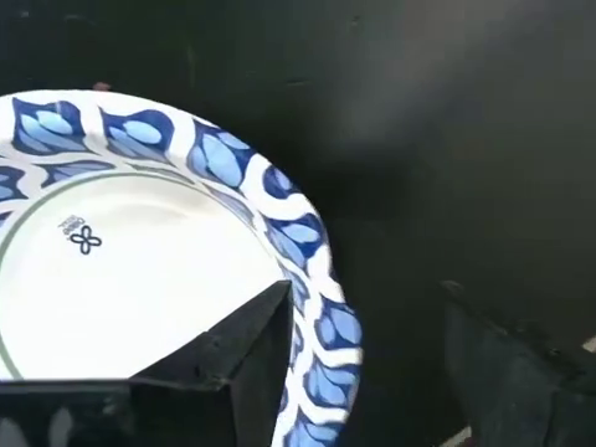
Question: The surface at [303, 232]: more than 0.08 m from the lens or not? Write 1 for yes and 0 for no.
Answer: 1

